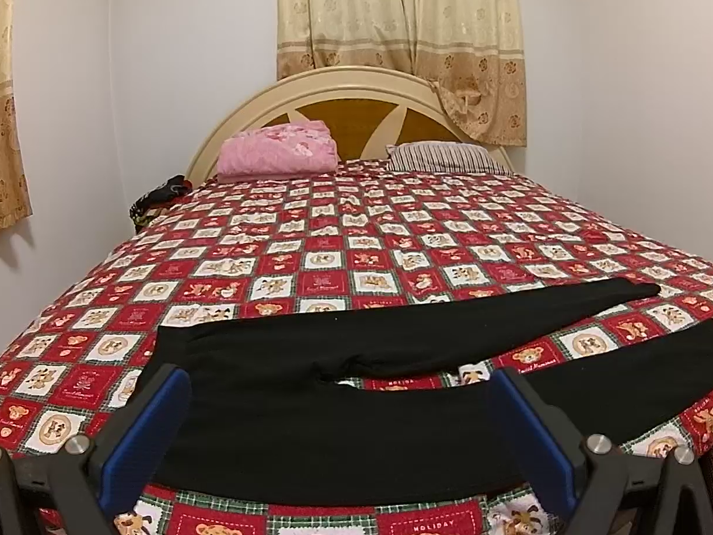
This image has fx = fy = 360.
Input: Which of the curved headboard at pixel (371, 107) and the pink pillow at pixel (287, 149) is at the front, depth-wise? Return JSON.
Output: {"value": "pink pillow"}
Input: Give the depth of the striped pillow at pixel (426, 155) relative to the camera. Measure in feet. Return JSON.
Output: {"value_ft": 5.4}
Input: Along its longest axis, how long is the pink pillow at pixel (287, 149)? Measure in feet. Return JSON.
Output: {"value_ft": 1.8}
